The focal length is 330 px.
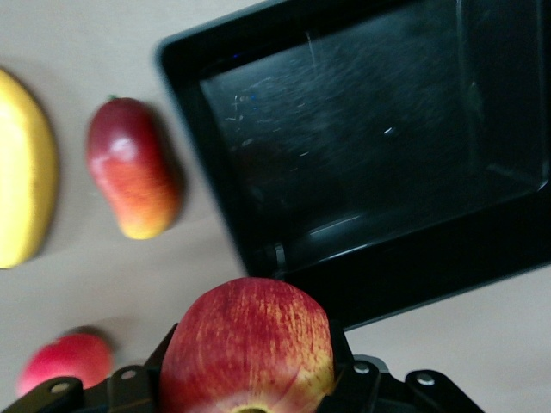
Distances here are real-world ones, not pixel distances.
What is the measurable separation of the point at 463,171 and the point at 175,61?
28.8cm

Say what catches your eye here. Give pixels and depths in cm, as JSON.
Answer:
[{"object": "apple", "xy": [248, 345], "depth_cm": 10.8}, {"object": "box", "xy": [362, 146], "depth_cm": 32.0}, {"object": "banana", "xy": [25, 172], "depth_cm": 27.5}]

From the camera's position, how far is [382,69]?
29.7 cm

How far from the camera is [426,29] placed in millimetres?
287

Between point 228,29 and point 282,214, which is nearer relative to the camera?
point 228,29

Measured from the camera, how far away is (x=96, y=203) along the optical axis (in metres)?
0.323

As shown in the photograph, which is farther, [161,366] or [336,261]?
[336,261]

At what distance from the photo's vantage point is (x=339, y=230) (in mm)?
349

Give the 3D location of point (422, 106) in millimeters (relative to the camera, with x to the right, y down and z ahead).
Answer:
(135, -97, 311)

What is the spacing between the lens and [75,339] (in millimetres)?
343

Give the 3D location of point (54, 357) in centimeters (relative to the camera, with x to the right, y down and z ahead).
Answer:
(-21.8, 14.4, 32.3)

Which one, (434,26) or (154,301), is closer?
(434,26)

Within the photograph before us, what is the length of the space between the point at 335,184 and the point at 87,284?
280mm

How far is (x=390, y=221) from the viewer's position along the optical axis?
0.350 metres

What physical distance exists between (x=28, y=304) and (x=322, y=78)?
1.252ft

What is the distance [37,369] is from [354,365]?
0.341 meters

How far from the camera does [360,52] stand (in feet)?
0.952

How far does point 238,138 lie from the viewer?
0.310 metres
